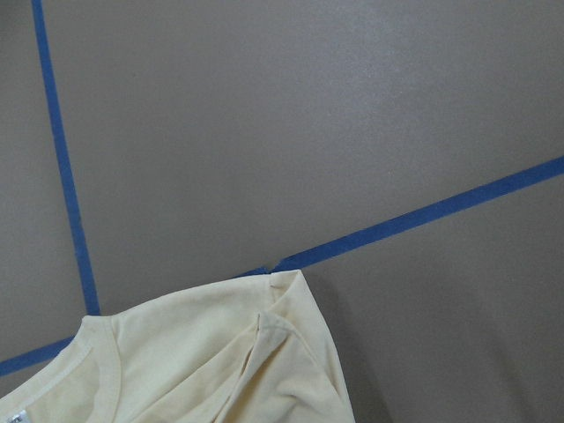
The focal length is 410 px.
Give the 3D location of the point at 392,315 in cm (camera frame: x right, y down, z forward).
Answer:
(6.6, 6.3, 24.6)

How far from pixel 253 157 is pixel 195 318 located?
117mm

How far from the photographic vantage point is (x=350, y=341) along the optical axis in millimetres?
248

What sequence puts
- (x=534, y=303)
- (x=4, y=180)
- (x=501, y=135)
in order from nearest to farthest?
(x=534, y=303)
(x=501, y=135)
(x=4, y=180)

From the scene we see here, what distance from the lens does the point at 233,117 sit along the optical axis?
0.300 m

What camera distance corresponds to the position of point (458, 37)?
0.912 feet

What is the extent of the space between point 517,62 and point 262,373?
257 millimetres

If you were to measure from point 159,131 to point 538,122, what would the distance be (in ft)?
0.854

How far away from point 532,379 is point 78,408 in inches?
11.06

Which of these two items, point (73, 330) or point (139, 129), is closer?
point (73, 330)

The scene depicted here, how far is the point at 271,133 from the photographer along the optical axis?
0.953ft

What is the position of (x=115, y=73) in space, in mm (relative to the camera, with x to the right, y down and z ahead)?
(-137, -112, 333)

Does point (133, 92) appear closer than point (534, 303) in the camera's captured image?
No

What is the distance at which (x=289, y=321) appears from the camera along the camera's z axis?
0.246 metres

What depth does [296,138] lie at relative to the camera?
28.6 centimetres

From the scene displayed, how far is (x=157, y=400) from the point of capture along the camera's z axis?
26.0 centimetres

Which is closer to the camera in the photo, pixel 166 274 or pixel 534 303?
pixel 534 303

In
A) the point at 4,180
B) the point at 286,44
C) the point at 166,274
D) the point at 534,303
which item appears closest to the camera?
the point at 534,303

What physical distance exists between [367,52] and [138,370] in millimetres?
268

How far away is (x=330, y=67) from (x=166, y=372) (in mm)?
236

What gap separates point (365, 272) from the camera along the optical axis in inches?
10.04

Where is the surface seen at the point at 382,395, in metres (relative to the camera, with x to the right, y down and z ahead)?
(0.058, 0.108, 0.237)

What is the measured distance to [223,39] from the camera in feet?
1.043
